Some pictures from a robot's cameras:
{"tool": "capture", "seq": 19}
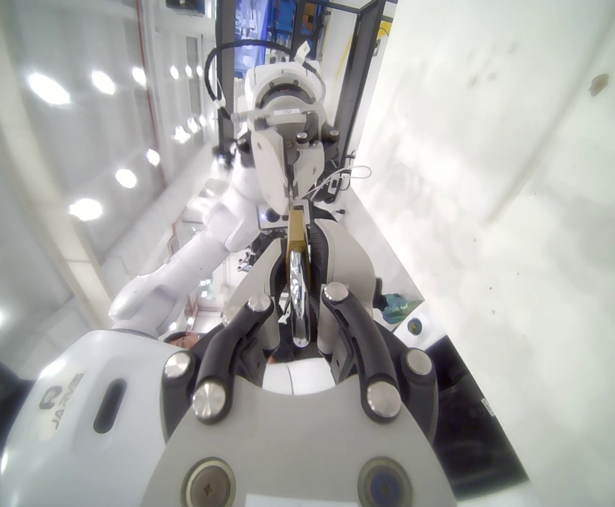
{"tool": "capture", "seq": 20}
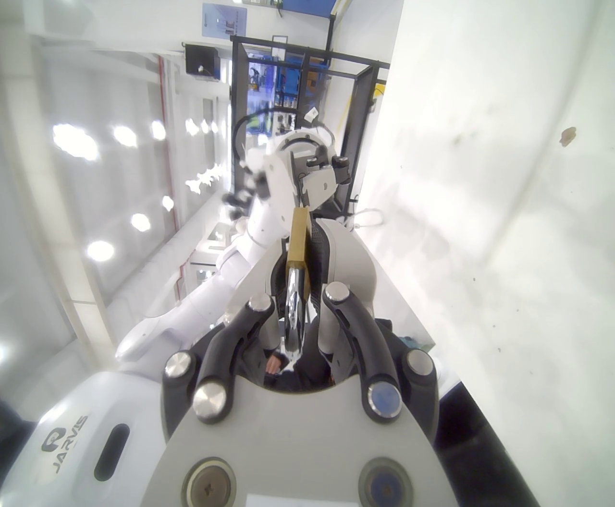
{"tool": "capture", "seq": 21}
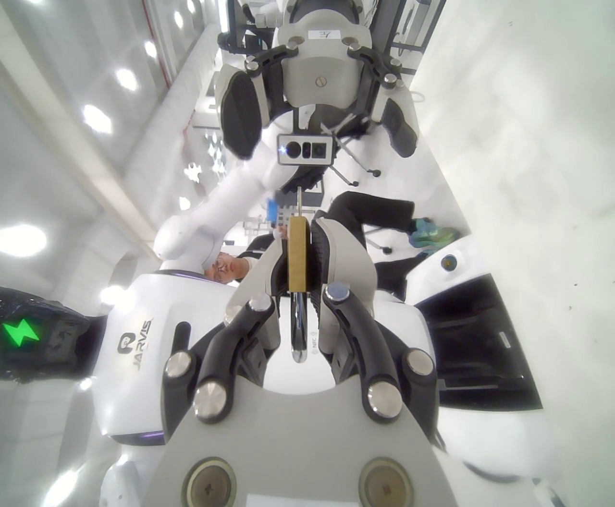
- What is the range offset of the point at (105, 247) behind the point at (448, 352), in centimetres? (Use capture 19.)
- 337.8 centimetres
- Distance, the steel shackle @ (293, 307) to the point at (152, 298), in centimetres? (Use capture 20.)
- 511.2 centimetres
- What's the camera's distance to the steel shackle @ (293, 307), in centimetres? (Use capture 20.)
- 9.3 centimetres
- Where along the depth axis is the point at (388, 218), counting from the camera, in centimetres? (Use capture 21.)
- 113.2 centimetres
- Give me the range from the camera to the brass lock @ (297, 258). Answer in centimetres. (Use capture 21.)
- 9.9 centimetres
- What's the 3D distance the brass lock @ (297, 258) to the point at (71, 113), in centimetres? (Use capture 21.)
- 446.9 centimetres
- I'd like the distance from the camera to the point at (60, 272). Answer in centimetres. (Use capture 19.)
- 339.7 centimetres
